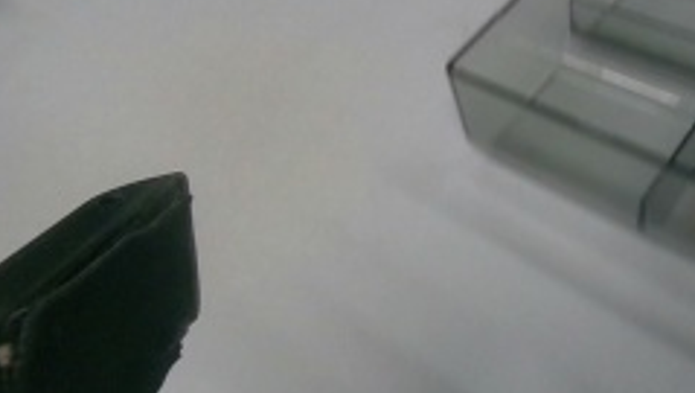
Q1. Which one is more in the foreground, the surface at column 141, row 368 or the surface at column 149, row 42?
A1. the surface at column 141, row 368

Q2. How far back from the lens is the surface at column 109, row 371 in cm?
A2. 7.2 cm

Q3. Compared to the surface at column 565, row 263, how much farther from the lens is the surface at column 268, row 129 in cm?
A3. 7.0 cm

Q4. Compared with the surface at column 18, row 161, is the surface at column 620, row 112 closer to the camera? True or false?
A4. true

